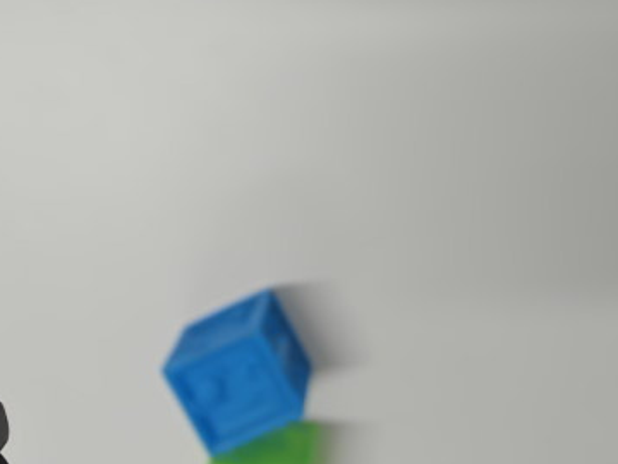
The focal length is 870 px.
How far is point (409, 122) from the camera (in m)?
0.45
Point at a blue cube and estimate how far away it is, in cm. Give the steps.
Location: (239, 363)
Edges: (210, 314), (269, 432)
Apparent size = √((269 - 210)² + (432 - 314)²) = 132 px
True size ≈ 7.0 cm
Depth = focal length × true size / apparent size = 870 × 7.0 / 132 = 46.1 cm
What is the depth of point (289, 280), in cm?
46.9
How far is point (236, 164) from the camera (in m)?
0.45
